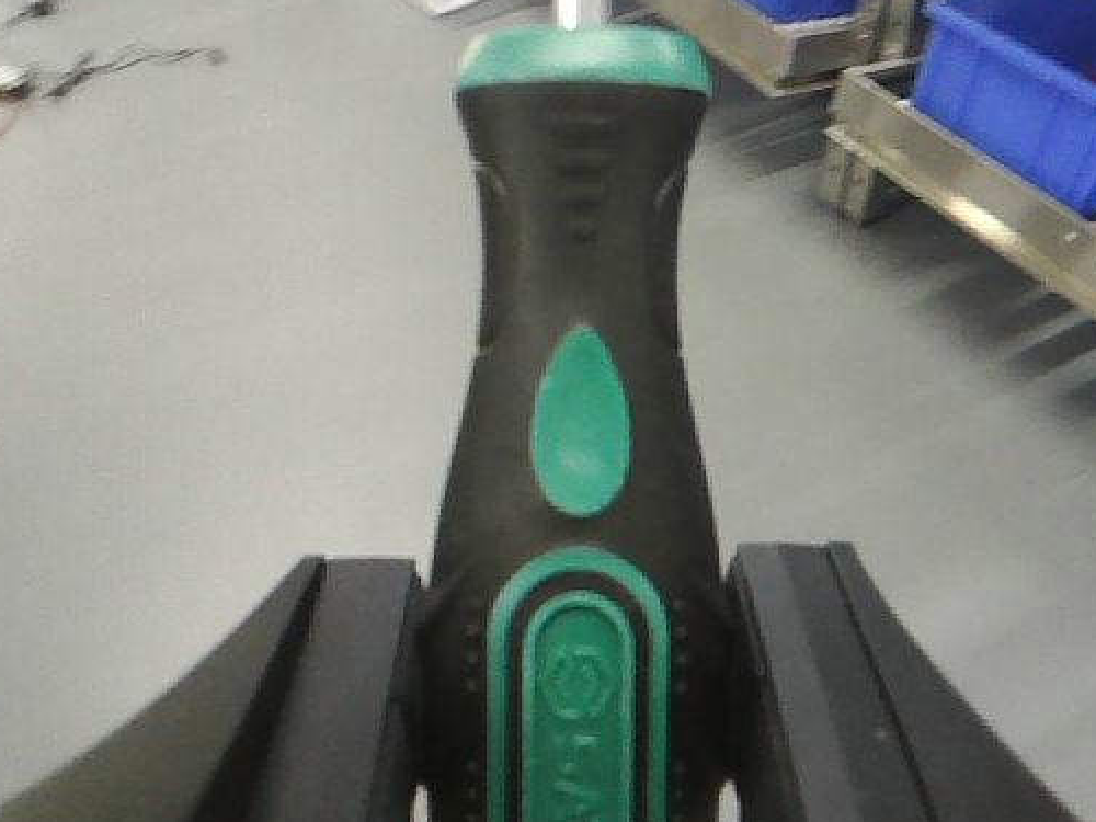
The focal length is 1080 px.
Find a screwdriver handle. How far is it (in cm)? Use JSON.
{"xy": [573, 628], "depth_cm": 10.0}
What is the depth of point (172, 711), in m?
0.09
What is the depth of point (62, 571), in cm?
143.2
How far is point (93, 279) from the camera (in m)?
1.86
